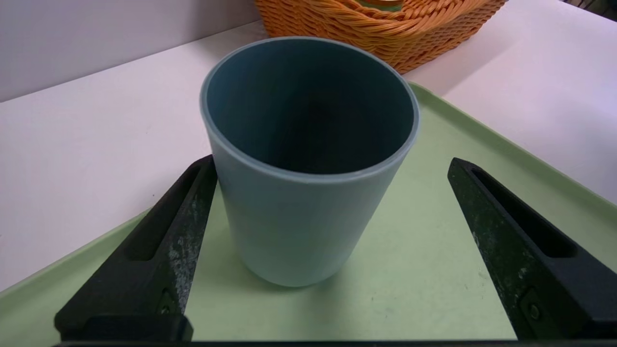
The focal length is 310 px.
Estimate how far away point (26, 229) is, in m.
0.178
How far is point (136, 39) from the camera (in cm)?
27.5
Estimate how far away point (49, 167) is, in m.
0.206
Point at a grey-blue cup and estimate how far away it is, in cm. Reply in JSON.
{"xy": [309, 105], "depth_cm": 14.8}
